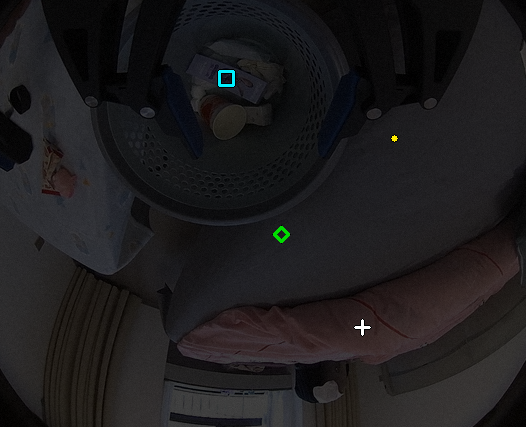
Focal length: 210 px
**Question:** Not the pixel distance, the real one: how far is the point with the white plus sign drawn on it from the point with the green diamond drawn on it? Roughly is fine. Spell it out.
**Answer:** Two hundred thirty-two millimetres.

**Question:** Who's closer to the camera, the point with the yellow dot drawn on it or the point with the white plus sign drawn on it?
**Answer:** The point with the yellow dot drawn on it.

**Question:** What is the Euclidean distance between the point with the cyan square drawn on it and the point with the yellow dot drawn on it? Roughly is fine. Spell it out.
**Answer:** Two hundred eighty-two millimetres.

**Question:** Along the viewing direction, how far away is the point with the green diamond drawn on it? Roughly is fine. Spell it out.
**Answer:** Two hundred sixty-nine millimetres.

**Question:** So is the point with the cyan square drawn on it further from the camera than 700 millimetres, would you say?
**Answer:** No.

